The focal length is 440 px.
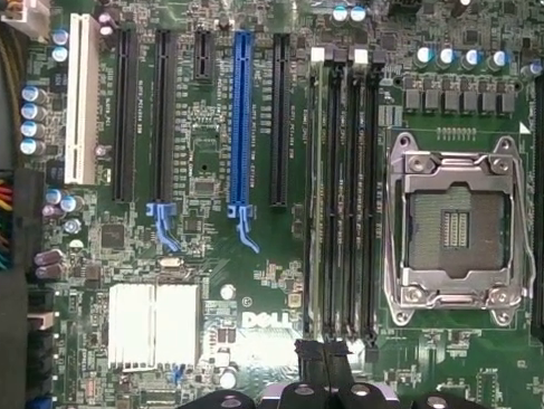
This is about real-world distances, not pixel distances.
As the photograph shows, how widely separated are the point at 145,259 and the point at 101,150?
61mm

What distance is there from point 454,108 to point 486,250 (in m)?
0.078

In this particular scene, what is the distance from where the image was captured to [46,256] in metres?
0.230

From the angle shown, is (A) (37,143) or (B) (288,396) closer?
(B) (288,396)

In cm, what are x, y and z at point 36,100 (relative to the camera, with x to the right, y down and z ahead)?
(-12.1, -5.4, 23.2)

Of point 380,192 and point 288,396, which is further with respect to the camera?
point 380,192

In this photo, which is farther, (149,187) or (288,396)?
(149,187)

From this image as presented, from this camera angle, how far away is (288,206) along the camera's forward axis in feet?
0.772

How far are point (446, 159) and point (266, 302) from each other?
12.3 centimetres

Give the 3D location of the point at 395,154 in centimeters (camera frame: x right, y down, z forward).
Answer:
(6.7, -2.7, 23.2)

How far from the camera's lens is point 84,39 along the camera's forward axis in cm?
22.3

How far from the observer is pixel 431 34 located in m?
0.231

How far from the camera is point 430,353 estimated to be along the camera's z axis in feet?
0.768

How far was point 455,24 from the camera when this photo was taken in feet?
0.758

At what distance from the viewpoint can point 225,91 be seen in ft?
0.774

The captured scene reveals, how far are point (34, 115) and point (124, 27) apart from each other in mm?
65

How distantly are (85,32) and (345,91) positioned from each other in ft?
0.444

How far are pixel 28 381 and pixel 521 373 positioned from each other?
257 mm

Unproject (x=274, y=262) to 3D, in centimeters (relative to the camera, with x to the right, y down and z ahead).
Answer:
(0.2, 3.0, 23.6)

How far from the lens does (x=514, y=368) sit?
0.763 feet

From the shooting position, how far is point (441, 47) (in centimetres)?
23.2
